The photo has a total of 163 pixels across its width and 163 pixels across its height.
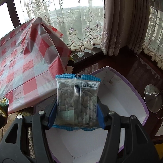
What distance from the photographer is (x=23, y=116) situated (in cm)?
6.4

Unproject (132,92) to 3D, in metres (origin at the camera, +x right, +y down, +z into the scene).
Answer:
(0.178, 0.040, 0.226)

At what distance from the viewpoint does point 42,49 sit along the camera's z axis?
0.795 ft

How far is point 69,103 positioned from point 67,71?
17.87 inches

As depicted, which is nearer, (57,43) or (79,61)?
(57,43)

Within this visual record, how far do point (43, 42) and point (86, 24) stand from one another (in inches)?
30.63

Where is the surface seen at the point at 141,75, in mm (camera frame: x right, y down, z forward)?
(1010, -86, 995)

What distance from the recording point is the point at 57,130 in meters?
0.25

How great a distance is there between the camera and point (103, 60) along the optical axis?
1.15 metres

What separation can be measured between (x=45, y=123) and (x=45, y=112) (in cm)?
1.4

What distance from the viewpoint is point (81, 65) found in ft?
3.60

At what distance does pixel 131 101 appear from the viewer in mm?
241

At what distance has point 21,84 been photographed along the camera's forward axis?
0.21 m

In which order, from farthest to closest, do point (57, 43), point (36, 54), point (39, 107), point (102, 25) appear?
1. point (102, 25)
2. point (57, 43)
3. point (36, 54)
4. point (39, 107)

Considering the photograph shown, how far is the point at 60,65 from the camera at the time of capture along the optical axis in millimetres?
226

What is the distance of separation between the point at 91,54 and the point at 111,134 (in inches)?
44.50

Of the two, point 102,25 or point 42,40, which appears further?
point 102,25
